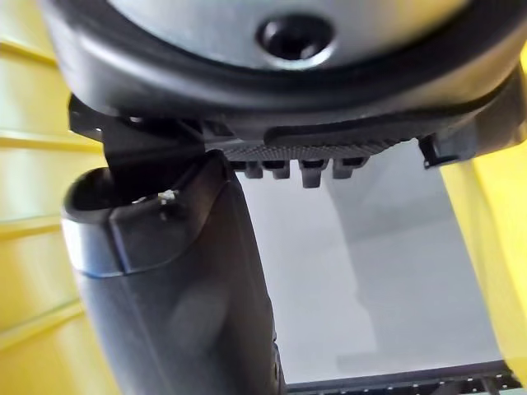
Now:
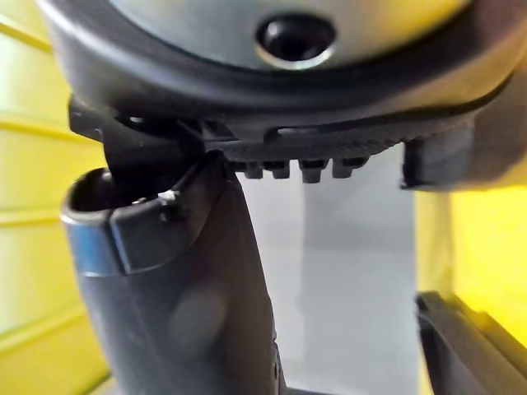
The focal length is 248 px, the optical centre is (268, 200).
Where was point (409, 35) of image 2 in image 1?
on the gripper
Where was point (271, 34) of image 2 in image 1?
on the gripper
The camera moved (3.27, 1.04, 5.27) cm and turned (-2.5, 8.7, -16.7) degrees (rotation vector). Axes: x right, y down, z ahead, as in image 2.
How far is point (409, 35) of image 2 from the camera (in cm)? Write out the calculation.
Same point in image 1: it moves with the camera, so can't triangulate
Depth by eye ≈ 4.6 cm
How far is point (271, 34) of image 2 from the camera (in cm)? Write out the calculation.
Same point in image 1: it moves with the camera, so can't triangulate
Depth by eye ≈ 4.6 cm
